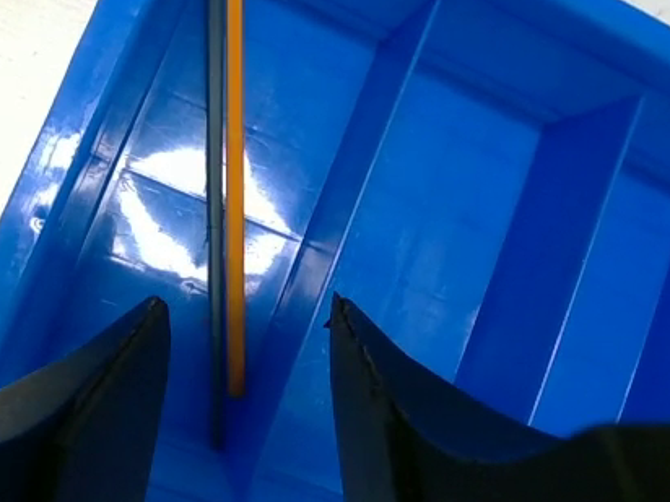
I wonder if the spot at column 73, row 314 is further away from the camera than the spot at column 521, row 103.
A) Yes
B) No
B
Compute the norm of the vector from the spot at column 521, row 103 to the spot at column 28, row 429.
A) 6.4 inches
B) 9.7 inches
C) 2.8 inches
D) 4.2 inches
B
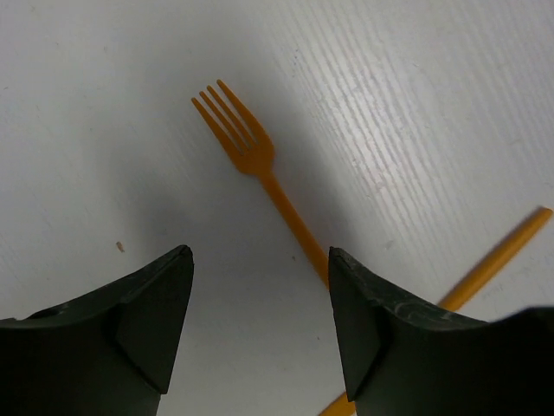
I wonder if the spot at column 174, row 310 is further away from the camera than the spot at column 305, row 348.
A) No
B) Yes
A
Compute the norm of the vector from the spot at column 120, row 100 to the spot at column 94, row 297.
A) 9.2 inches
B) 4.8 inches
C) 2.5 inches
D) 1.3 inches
B
